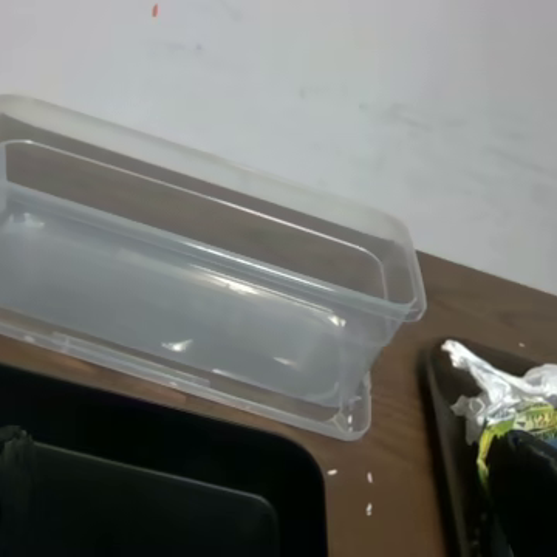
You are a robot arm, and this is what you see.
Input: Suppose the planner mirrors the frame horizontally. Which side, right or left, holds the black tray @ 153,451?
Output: right
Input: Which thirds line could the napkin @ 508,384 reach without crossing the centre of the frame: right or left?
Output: right
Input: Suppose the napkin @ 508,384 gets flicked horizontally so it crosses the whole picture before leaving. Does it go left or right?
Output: left
